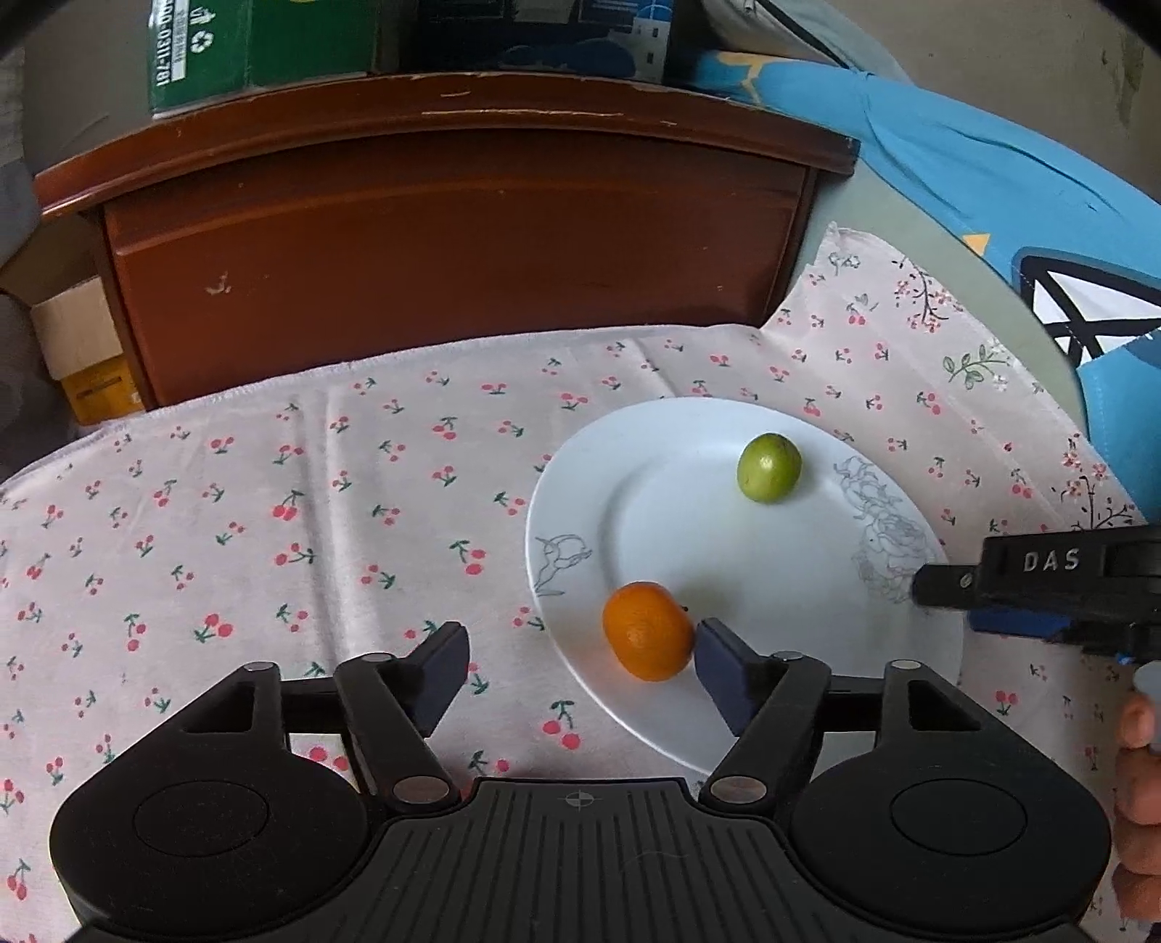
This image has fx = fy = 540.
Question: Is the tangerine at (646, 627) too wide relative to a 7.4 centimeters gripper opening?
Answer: No

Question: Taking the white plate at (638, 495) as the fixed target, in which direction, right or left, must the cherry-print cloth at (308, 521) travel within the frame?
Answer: Right

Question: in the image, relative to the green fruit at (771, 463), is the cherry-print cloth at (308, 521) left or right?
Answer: Left

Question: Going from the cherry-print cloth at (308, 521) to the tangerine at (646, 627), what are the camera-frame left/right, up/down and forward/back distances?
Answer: 13.9 centimeters to the right, 3.0 centimeters down, 4.9 centimeters back

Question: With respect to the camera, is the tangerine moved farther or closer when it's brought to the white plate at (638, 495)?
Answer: Farther

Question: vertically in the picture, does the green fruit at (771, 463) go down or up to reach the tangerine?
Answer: Down

